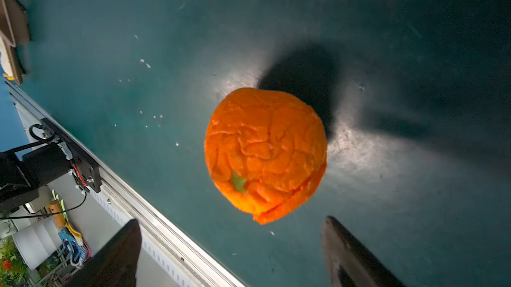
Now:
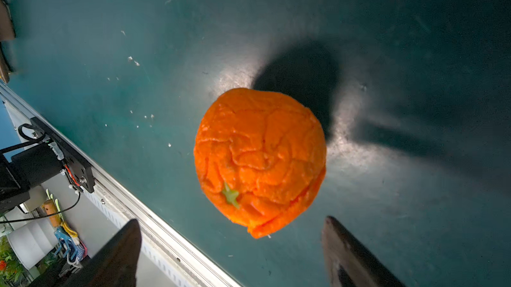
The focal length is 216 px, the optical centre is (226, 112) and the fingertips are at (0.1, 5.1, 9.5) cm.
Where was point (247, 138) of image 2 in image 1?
[254, 131]
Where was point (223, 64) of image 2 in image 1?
[230, 66]
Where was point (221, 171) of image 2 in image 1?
[230, 160]
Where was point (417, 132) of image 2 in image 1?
[414, 128]
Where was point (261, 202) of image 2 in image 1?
[266, 189]
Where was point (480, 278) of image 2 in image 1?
[476, 271]
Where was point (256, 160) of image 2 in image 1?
[262, 150]
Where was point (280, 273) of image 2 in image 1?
[282, 271]
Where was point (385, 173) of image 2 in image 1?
[383, 169]
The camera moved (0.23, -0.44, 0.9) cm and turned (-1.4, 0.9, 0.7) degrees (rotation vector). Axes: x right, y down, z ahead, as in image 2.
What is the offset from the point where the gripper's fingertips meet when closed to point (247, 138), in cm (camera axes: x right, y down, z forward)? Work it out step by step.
Same point in image 1: (254, 131)
Lens distortion: small
With the camera's turn undone = (254, 131) rotated by (1.4, -0.9, -0.7) degrees = (251, 125)
Parallax in y = 125 − 138 = -13 px
Pixels from centre = 125 − 112 = 13 px
Depth = (focal length × move down − pixels from centre × move ahead) ÷ parallax = (216 × (-0.44) − 13 × 0.9) ÷ (-13) = (-95.04 − 11.7) ÷ (-13) = -106.74 ÷ (-13) = 8.2 cm
Right of the camera = (x − centre x) × depth ÷ focal length = (247 − 226) × 8.2 ÷ 216 = 0.8 cm
Down from the camera = (y − centre y) × depth ÷ focal length = (138 − 112) × 8.2 ÷ 216 = 1.0 cm
Offset = (right, down, depth) − fingertips = (0.8, 1.0, 8.2) − (0.1, 5.1, 9.5) = (0.7, -4.1, -1.3) cm
Between the fingers? no
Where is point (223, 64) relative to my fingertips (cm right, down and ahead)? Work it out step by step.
Same point in image 1: (230, 66)
Lens distortion: small
With the camera's turn undone = (230, 66) rotated by (1.4, -0.9, -0.7) degrees = (226, 60)
Parallax in y = 60 − 64 = -4 px, too small to triangulate
Depth ≈ 14.6 cm
Right of the camera ≈ -0.2 cm
Down from the camera ≈ -3.0 cm
Offset = (right, down, depth) − fingertips = (-0.2, -3.0, 14.6) − (0.1, 5.1, 9.5) = (-0.3, -8.1, 5.1) cm
Between the fingers? no
